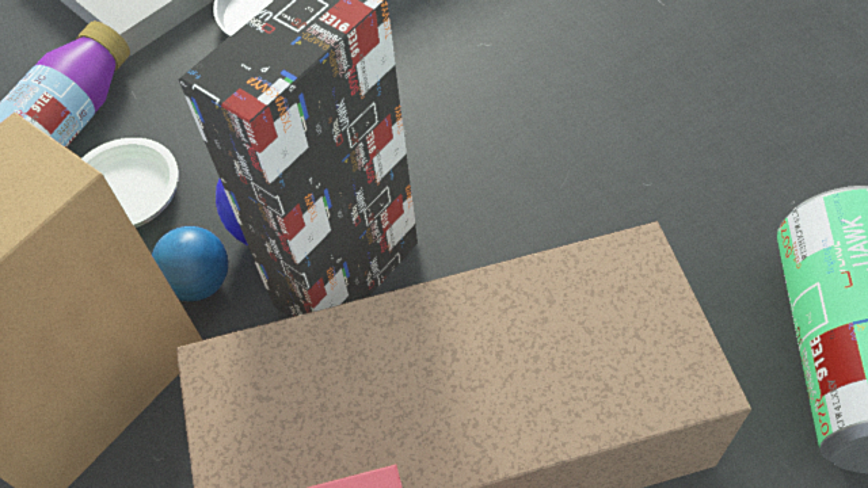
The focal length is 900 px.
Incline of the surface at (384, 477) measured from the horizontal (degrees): 1
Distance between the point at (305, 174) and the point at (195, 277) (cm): 12.4
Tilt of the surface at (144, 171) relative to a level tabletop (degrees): 0
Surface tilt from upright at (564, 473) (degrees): 0
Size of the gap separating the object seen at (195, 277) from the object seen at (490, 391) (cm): 5.7
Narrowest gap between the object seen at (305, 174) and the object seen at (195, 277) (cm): 2.6
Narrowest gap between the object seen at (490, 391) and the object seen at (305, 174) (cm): 2.0
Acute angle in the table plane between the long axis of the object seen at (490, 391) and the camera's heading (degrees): 79
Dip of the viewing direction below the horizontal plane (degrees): 57
